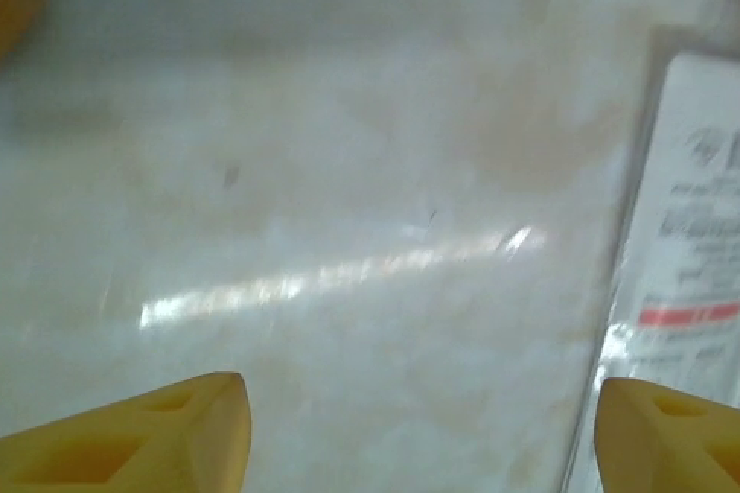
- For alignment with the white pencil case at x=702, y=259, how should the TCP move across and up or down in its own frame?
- Right: 10.2 centimetres, then down: 4.6 centimetres
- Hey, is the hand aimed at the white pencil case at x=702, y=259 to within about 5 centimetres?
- No
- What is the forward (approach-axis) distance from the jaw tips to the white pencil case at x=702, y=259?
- 11.4 centimetres
